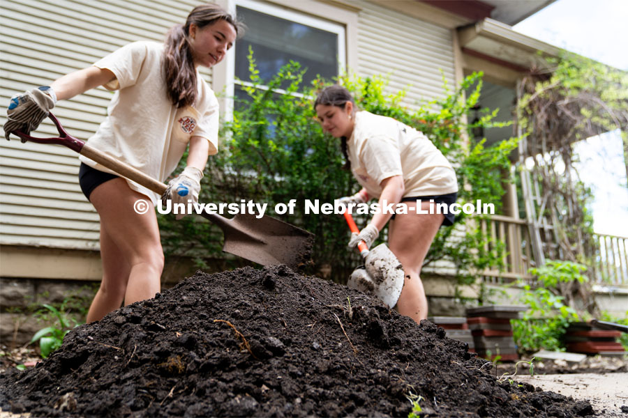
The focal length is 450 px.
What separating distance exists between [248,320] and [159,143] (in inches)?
40.5

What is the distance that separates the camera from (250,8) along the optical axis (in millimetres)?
4918

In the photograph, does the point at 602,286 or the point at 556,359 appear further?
the point at 602,286

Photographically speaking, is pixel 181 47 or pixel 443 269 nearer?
pixel 181 47

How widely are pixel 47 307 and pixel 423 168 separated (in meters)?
2.92

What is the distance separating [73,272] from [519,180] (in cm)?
941

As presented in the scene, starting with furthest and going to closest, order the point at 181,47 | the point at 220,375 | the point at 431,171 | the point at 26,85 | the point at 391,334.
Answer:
the point at 26,85, the point at 431,171, the point at 181,47, the point at 391,334, the point at 220,375

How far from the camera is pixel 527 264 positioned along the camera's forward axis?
631 cm

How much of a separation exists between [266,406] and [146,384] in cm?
38

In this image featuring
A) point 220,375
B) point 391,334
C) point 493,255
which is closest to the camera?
point 220,375

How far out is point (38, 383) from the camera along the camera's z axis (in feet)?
5.07

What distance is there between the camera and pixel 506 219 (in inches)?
242

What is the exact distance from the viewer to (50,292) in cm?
368

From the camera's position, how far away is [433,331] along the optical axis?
199 centimetres

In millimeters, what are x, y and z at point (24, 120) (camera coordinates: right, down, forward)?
(-1153, -352, 1809)

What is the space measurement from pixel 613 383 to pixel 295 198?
2.58 metres

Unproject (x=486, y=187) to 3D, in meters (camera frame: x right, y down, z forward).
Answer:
(1.71, -0.21, 4.52)

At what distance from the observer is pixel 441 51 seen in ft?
20.1

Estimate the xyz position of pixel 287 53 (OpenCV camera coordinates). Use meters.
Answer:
(-0.30, -1.76, 5.12)

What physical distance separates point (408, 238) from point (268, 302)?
107cm

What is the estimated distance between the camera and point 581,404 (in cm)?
162

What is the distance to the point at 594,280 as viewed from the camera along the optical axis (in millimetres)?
6234

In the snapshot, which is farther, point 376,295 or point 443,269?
point 443,269
